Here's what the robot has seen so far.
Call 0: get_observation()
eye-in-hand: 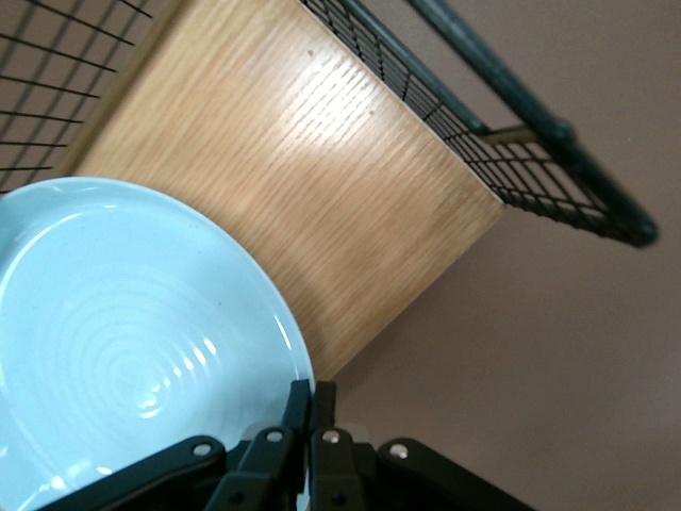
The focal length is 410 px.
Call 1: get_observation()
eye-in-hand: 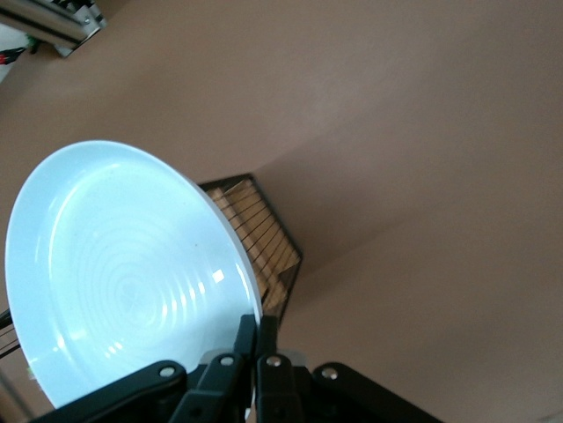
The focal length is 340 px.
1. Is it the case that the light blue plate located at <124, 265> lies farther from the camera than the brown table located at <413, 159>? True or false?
false
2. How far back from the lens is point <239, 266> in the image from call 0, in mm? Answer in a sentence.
It's about 168 mm away.
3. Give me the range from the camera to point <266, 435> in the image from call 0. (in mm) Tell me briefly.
Estimated at 118 mm.
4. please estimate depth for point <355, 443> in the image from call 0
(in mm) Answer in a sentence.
That's 122 mm.
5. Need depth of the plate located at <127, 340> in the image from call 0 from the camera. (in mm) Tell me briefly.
183 mm, roughly.
